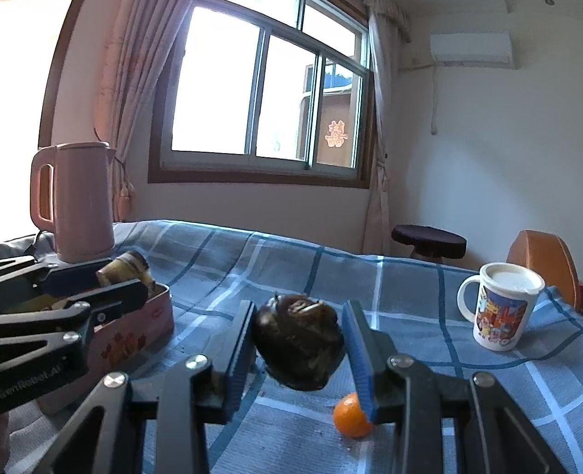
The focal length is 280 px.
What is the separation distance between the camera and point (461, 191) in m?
2.110

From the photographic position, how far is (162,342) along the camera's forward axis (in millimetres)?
266

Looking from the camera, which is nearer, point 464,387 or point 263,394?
point 464,387

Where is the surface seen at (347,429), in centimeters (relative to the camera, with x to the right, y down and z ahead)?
(4.0, 14.0, 16.8)

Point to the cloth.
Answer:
(449,473)

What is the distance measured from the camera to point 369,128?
2307mm

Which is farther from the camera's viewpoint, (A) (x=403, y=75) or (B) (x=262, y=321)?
(A) (x=403, y=75)

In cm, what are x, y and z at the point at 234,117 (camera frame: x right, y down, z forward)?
(-33.4, -69.5, 151.5)

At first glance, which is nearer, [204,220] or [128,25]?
[128,25]

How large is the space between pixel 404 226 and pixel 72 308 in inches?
91.51

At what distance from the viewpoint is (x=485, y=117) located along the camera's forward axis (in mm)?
1825

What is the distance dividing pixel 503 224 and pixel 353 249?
137.5 cm

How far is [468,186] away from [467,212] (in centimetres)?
22.4

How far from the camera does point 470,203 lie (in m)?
2.059

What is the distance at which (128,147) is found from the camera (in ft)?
3.213

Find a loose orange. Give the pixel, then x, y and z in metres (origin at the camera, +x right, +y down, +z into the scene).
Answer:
[353,416], at (0.044, 0.129, 0.169)

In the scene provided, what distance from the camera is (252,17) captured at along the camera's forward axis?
1299mm

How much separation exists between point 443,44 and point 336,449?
283.1cm

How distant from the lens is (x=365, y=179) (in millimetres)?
2414
